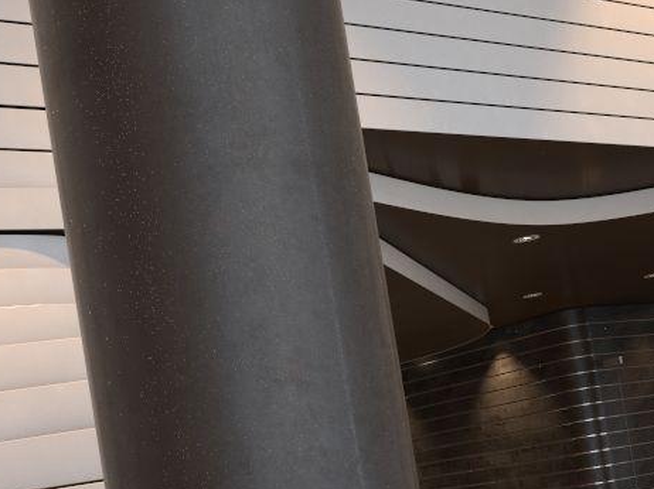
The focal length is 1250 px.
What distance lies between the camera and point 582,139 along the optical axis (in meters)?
7.56

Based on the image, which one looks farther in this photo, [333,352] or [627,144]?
[627,144]

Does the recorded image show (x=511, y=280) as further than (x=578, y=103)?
Yes

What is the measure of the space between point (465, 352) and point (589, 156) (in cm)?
771

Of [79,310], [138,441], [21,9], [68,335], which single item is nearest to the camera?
[138,441]

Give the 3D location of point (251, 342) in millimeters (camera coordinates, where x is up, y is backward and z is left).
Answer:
(-104, -1338, 81)

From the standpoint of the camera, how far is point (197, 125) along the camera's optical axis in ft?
4.54

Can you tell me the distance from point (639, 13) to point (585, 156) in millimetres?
973

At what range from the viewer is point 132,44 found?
1407 mm

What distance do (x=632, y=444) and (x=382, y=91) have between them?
8.49 metres

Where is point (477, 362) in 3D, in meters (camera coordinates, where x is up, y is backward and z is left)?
(-1.43, -15.23, -1.83)

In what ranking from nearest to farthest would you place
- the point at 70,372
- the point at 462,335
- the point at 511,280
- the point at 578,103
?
the point at 70,372 < the point at 578,103 < the point at 511,280 < the point at 462,335

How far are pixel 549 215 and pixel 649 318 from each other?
527cm

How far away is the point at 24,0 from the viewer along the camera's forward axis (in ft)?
17.9

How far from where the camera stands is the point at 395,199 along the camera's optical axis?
7540 millimetres

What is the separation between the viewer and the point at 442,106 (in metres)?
6.88

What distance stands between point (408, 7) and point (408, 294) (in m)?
3.43

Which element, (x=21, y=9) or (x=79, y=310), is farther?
(x=21, y=9)

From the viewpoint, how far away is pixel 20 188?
512 cm

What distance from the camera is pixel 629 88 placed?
7.99 meters

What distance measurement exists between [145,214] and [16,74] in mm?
4152

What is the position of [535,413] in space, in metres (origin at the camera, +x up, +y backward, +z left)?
(-1.96, -14.53, -2.44)

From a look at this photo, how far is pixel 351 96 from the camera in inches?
60.0
